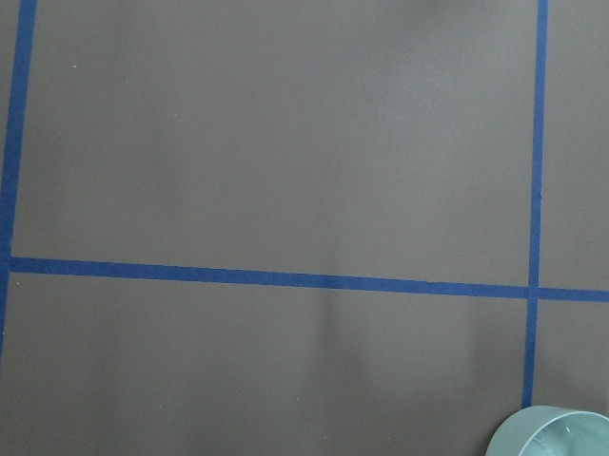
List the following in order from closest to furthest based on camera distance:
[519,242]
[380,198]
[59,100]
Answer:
[59,100] → [380,198] → [519,242]

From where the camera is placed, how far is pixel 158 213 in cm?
30.8

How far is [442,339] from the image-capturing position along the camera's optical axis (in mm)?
352

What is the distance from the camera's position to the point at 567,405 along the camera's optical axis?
376 millimetres

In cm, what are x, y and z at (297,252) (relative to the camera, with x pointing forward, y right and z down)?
(32.8, -0.5, 1.7)

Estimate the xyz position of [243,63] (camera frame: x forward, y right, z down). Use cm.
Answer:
(32.2, -4.5, -12.2)

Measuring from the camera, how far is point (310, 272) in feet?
1.083

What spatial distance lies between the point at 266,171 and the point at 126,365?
16.7 cm

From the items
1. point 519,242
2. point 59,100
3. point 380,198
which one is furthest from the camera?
point 519,242

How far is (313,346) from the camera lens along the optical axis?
33.0 cm

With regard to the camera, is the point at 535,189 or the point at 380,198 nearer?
the point at 380,198

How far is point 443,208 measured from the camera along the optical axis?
0.354m

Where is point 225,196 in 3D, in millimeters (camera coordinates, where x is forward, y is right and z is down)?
(318, -56, -24)

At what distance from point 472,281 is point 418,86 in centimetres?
16.3

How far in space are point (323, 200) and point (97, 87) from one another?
17.5cm

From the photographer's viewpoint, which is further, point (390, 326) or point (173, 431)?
point (390, 326)

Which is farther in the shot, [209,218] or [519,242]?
[519,242]

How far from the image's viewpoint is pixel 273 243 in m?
0.324

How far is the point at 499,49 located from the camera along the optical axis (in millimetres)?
367

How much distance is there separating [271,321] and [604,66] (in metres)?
0.367

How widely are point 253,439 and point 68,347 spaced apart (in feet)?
0.469

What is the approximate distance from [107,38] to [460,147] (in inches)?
10.84

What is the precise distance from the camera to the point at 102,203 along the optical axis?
0.300 m
